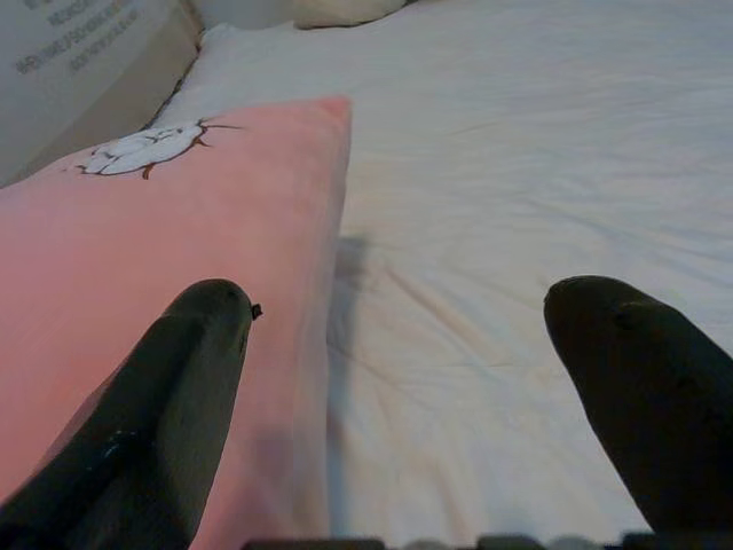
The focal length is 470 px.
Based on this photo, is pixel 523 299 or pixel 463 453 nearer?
pixel 463 453

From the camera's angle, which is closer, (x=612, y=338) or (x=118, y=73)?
(x=612, y=338)

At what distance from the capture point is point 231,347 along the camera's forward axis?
90mm

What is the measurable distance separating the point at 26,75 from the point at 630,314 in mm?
531

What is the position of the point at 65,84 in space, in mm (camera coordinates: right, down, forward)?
(-300, -189, 469)

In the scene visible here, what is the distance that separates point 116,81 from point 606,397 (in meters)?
0.62

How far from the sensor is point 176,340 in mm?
74

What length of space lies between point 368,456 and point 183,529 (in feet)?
0.51

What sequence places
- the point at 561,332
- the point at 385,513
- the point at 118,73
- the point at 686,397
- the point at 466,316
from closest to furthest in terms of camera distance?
the point at 686,397 → the point at 561,332 → the point at 385,513 → the point at 466,316 → the point at 118,73

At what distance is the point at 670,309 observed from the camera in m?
0.08

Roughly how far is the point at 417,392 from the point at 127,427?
0.19 meters

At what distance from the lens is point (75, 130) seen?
0.46m

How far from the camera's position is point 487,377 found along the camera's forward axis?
235mm

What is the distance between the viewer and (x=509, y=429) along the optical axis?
0.21 m

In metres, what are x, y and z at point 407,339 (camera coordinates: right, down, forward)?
(0.024, 0.038, 0.262)

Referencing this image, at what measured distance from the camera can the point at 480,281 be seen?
28.4 centimetres

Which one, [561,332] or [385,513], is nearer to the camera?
[561,332]

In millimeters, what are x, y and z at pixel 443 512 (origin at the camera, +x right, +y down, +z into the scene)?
(33, 99, 193)

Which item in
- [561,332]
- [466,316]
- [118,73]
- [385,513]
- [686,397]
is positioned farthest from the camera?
[118,73]

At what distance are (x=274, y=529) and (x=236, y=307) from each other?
0.07 m

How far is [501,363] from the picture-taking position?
0.783 ft

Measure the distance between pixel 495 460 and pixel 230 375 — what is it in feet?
0.51

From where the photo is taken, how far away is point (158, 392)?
0.06m
